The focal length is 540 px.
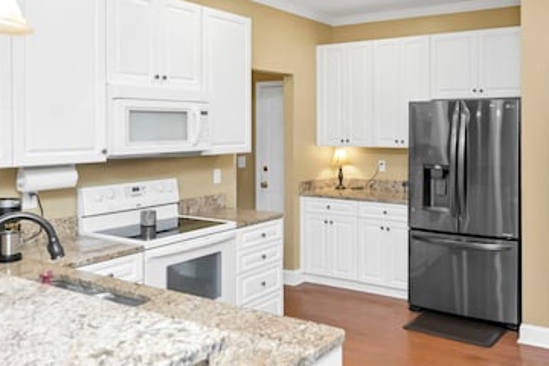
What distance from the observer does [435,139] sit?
14.2ft

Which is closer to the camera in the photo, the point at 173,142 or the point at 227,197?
the point at 173,142

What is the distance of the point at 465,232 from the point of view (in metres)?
4.19

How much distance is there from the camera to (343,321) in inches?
174

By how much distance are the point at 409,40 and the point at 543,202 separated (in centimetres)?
198

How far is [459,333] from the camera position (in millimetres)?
4033

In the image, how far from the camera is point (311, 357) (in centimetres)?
135

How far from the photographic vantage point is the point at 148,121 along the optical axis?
3.47 m

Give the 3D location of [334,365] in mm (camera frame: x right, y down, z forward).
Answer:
(164, 484, 1459)

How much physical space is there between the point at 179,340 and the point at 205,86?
10.0ft

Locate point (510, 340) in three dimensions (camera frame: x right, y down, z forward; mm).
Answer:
(1726, 1154, 3863)

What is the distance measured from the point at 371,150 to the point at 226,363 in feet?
14.7

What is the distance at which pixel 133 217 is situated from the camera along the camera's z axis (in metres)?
3.79

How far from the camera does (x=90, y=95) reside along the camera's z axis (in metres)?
3.16

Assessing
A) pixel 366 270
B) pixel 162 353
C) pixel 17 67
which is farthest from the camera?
pixel 366 270

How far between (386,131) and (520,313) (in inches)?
79.3

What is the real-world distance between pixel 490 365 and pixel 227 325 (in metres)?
2.54

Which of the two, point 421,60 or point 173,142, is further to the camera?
point 421,60

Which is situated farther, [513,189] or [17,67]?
[513,189]

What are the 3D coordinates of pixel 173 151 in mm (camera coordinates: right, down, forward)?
(-653, -210, 3622)

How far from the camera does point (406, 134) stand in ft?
16.3

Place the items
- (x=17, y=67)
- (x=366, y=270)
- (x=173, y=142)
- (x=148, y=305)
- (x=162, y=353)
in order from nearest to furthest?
(x=162, y=353), (x=148, y=305), (x=17, y=67), (x=173, y=142), (x=366, y=270)

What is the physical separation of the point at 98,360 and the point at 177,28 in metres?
3.06
